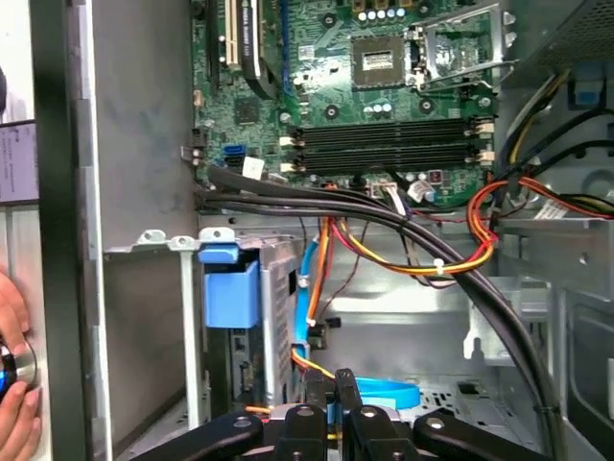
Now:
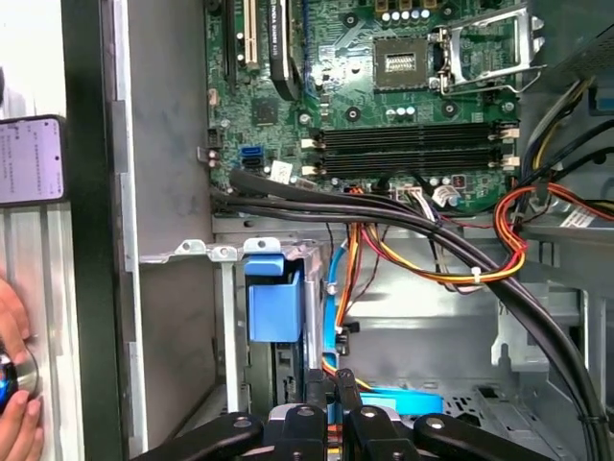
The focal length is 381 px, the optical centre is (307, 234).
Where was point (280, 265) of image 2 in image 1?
[233, 254]
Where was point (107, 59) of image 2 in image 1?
[72, 60]
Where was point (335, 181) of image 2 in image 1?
[313, 177]
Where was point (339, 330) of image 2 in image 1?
[311, 323]
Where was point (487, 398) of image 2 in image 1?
[467, 394]
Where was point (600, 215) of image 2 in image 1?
[572, 209]
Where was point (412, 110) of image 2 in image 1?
[388, 107]
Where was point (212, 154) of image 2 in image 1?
[196, 152]
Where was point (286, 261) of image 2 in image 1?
[240, 250]
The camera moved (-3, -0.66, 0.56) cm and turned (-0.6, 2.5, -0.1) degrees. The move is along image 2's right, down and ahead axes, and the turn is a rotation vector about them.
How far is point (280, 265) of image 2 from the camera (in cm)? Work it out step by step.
Same point in image 1: (233, 254)
Lens distortion: small
Without the rotation = (233, 254) rotated by (0.6, -2.5, 0.1) degrees = (216, 250)
Parallax in x = 216 - 280 = -64 px
Pixels from centre = 216 - 307 = -91 px
Depth = (focal length * move right - pixels from centre * move ahead) / parallax = (381 * (-3) - (-91) * 0.56) / (-64) = (-1143 - (-50.96)) / (-64) = -1092.04 / (-64) = 17.1 cm
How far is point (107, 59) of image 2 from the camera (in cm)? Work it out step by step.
Same point in image 1: (72, 60)
Lens distortion: small
Without the rotation = (72, 60) rotated by (0.6, -2.5, 0.1) degrees = (47, 50)
Parallax in x = 47 - 107 = -60 px
Pixels from centre = 47 - 307 = -260 px
Depth = (focal length * move right - pixels from centre * move ahead) / parallax = (381 * (-3) - (-260) * 0.56) / (-60) = (-1143 - (-145.6)) / (-60) = -997.4 / (-60) = 16.6 cm
